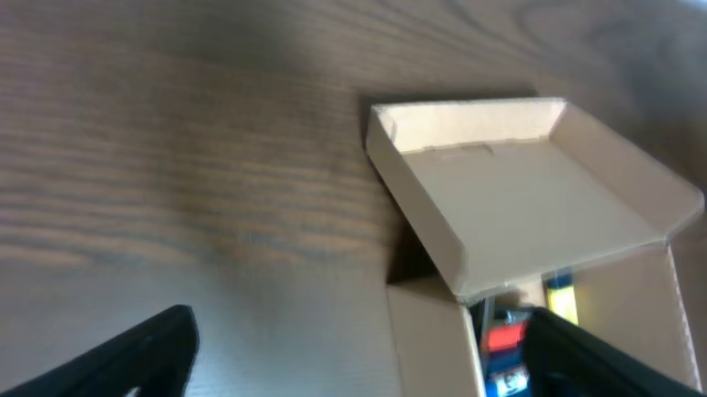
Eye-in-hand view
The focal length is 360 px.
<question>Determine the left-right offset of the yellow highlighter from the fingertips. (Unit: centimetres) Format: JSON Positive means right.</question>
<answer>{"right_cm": 19.0}</answer>
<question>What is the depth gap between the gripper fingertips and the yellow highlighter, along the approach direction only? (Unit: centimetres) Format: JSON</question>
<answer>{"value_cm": 19.4}</answer>
